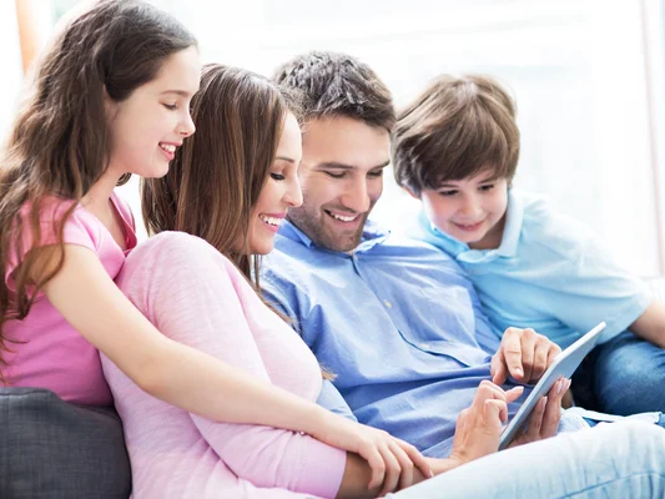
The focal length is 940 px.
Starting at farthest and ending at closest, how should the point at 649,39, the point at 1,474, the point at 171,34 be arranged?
the point at 649,39, the point at 171,34, the point at 1,474

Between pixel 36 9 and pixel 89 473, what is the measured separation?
2078mm

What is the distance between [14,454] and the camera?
1.09m

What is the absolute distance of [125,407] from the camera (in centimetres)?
123

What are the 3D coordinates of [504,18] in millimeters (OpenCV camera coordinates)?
(552, -742, 3020)

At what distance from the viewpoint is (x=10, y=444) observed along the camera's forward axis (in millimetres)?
1088

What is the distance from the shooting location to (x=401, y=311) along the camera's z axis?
5.89 feet

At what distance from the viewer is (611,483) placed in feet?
3.71

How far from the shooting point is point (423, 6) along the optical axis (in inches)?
123

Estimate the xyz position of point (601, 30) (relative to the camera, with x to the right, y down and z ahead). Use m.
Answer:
(0.80, -0.65, 2.78)

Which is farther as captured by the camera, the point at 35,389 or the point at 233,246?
the point at 233,246

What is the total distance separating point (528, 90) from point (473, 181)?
1209mm

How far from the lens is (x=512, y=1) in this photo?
301 cm

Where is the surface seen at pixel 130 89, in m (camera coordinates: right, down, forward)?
(-0.27, -0.22, 1.27)

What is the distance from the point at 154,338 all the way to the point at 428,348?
723 mm

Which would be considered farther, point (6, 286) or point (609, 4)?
point (609, 4)

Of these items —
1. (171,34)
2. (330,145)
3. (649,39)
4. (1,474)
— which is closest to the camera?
(1,474)

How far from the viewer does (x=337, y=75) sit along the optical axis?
1.82 m

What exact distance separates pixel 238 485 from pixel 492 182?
109cm

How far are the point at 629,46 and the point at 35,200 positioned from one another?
207 centimetres

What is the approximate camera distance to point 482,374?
1.71m

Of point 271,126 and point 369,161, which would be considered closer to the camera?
point 271,126

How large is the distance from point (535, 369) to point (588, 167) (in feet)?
5.29
